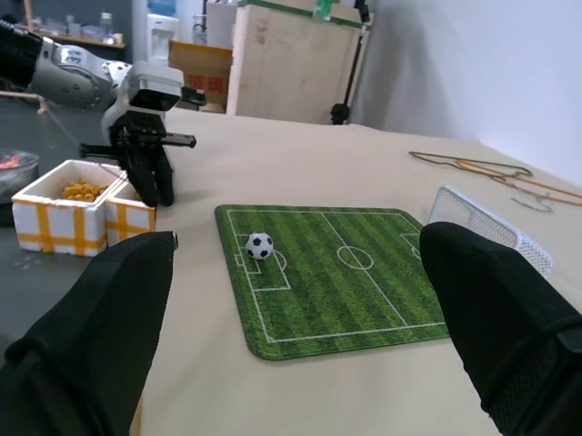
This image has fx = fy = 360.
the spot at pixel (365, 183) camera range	52 centimeters
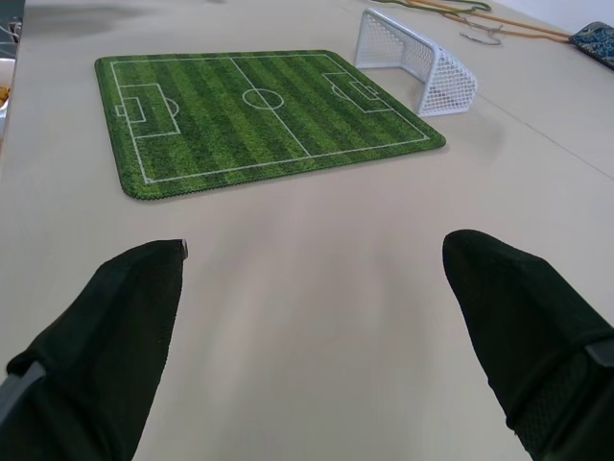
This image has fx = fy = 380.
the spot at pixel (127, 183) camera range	21 centimeters
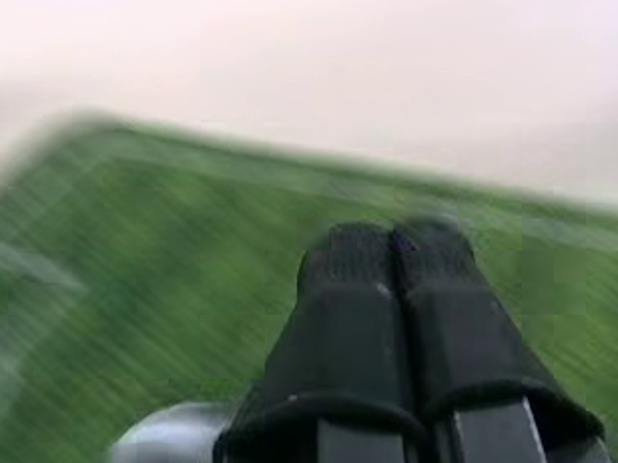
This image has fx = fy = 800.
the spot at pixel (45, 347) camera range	17 centimeters
